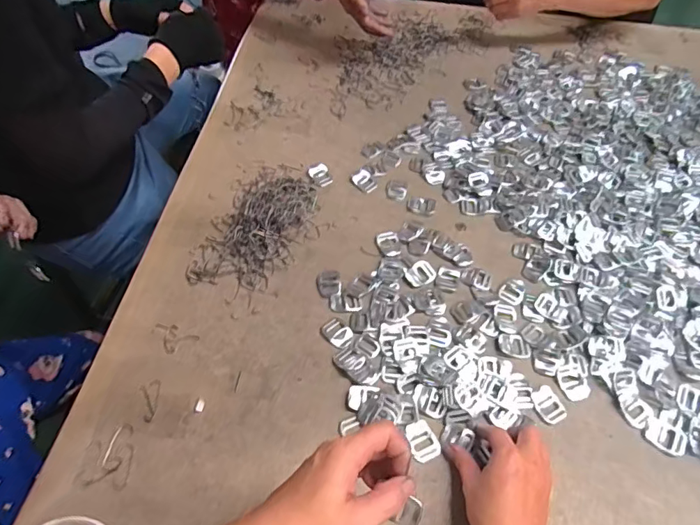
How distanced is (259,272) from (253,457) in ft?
0.734

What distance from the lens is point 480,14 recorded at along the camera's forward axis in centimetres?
100.7

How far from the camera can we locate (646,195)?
0.706 m

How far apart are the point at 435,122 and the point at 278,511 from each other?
64.8 centimetres

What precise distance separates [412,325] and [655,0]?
82.3 centimetres

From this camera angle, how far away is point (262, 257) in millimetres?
629

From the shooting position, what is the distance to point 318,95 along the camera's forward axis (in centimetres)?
83.5

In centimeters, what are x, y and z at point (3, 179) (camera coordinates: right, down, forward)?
(-44.1, -10.5, 62.7)

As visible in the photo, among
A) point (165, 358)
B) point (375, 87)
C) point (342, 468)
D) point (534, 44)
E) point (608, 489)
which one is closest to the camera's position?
point (342, 468)

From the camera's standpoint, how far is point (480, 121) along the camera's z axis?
2.628ft

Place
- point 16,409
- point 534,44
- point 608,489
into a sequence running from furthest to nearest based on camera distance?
1. point 534,44
2. point 16,409
3. point 608,489

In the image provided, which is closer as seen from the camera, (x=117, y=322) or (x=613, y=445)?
(x=613, y=445)

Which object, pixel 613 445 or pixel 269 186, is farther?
pixel 269 186

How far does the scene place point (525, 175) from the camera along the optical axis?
72.7cm

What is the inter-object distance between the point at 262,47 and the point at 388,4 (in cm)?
29.1

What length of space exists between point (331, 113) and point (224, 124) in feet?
0.575

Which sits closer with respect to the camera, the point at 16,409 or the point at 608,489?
the point at 608,489

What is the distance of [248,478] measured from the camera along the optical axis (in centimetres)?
47.9

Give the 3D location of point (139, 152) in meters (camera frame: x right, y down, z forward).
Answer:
(-0.346, -0.182, 0.806)

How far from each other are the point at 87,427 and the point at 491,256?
50.8 cm

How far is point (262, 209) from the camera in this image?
661mm

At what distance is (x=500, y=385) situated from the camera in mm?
527

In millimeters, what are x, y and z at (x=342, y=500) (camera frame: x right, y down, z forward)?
(-5, 152, 310)
